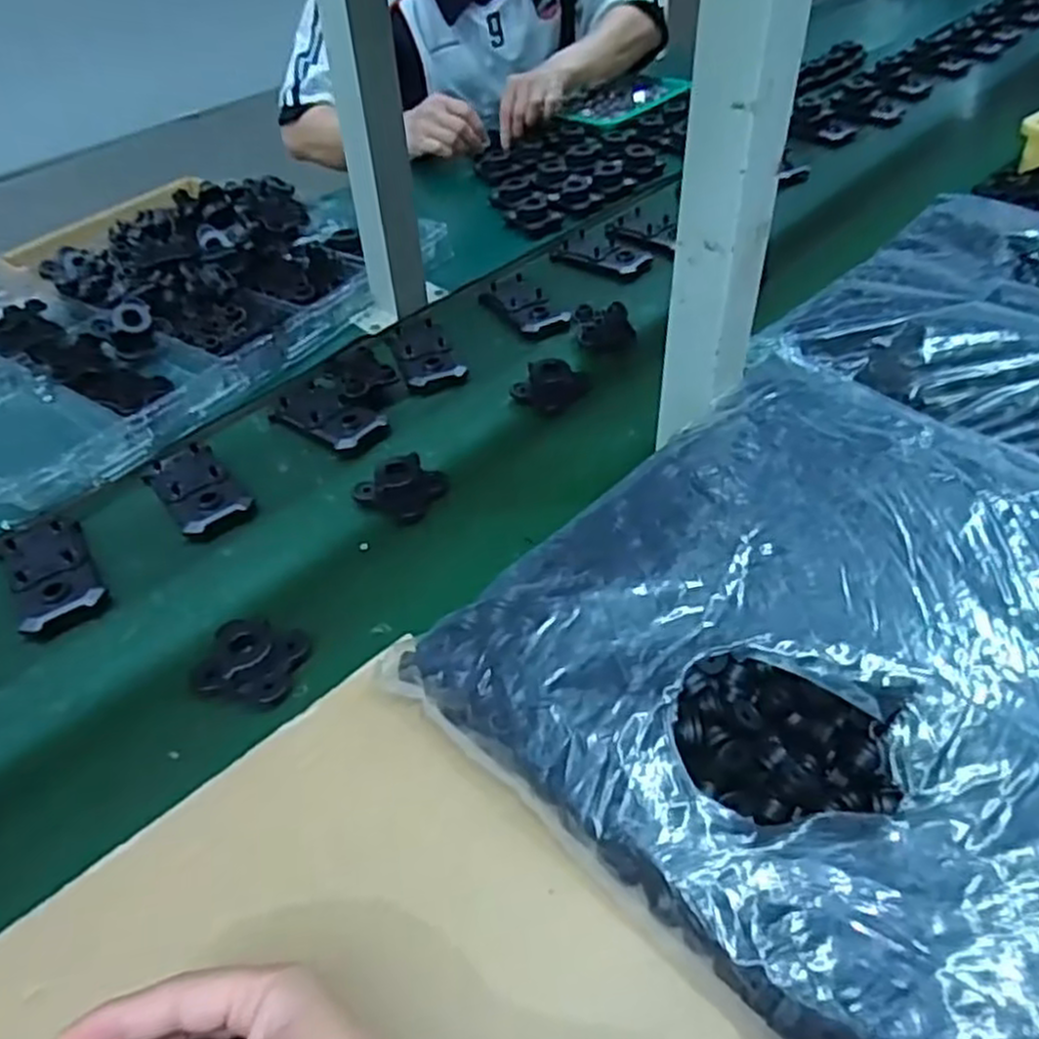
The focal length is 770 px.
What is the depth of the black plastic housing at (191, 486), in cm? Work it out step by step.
Endpoints: (172, 453), (228, 530)
Actual span ≈ 7.2 cm
Span in pixels = √((228 - 172)² + (530 - 453)²) = 95 px
Depth = focal length × actual span / span in pixels = 770 × 7.2 / 95 = 58.4 cm
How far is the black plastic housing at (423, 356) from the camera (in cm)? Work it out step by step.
Endpoints: (413, 320), (444, 389)
Actual span ≈ 6.8 cm
Span in pixels = √((444 - 413)² + (389 - 320)²) = 76 px
Depth = focal length × actual span / span in pixels = 770 × 6.8 / 76 = 68.9 cm
